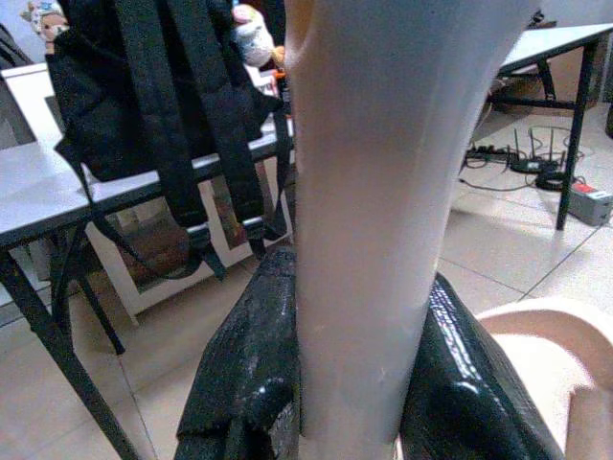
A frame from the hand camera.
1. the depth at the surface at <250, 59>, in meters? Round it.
0.63m, roughly.
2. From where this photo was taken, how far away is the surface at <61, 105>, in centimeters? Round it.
That's 52cm.
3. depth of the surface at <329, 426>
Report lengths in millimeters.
Looks like 69mm.
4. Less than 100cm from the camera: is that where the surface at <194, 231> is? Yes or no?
Yes
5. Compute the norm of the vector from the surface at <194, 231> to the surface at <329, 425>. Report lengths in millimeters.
483mm
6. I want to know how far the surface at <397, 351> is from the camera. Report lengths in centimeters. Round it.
Roughly 6cm from the viewpoint.
